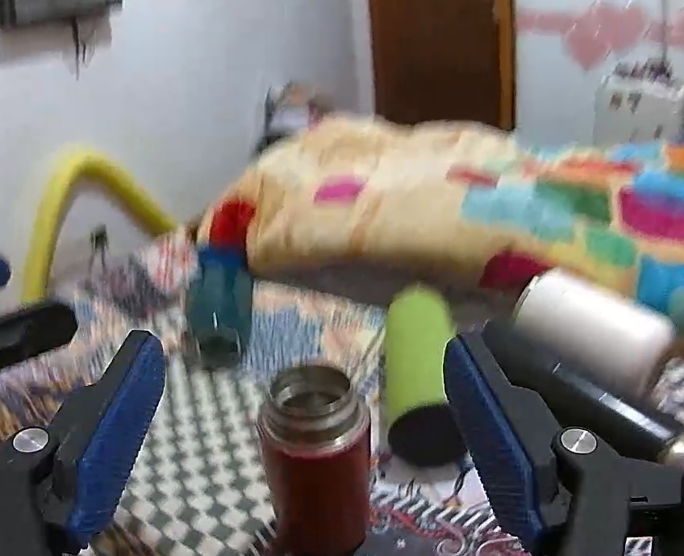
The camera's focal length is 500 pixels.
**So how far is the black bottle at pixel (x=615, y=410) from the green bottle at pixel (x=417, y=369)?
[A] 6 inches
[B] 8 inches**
A

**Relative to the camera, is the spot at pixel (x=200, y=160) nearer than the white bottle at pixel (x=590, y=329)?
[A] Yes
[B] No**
B

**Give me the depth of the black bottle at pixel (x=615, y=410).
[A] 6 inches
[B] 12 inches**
B

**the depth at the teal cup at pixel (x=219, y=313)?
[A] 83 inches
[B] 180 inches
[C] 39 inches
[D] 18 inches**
D

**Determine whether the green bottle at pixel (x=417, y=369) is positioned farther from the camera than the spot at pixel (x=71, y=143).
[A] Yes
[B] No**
B

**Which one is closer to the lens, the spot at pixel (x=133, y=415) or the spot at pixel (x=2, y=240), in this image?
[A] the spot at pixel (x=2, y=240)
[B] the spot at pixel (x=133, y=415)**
B

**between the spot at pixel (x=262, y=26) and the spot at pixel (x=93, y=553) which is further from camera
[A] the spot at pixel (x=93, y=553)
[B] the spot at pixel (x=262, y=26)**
B

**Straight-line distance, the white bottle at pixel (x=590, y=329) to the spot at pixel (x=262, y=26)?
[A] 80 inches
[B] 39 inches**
A

